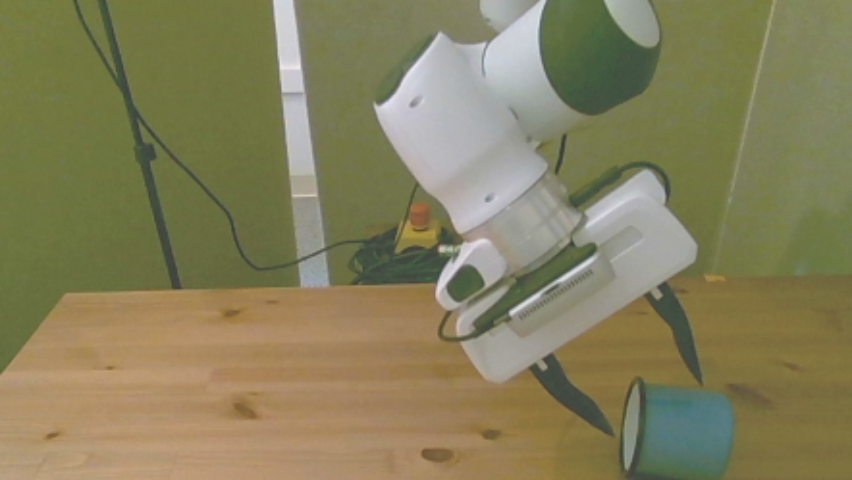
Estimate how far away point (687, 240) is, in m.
0.569
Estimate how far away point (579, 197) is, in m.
0.581
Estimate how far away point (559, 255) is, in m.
0.579
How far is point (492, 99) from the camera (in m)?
0.552
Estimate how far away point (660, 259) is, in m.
0.578
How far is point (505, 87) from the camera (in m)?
0.577
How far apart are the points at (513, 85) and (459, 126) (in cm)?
6.8
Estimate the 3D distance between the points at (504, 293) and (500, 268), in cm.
2.7
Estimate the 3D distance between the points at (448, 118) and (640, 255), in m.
0.182
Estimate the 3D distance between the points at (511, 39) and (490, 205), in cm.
13.0
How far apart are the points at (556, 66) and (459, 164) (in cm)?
9.7
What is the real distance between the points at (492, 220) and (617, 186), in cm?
10.2
